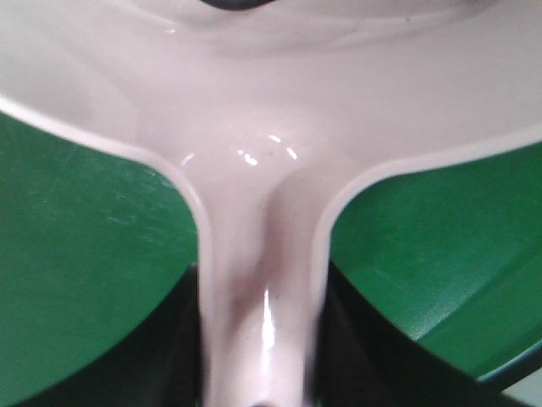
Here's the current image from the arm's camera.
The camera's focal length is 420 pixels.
Please report how much more distance separates the camera from pixel (x=17, y=383) than from pixel (x=102, y=310). No need to be exact. -> 5cm.
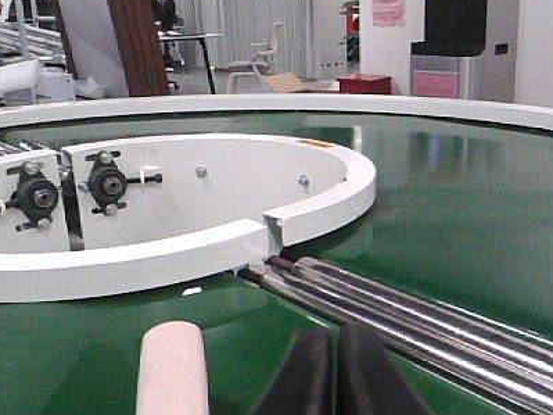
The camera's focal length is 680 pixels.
Please report how much more distance separates the camera from pixel (x=507, y=122) than from pixel (x=222, y=174). No need to be exact. -> 20cm.
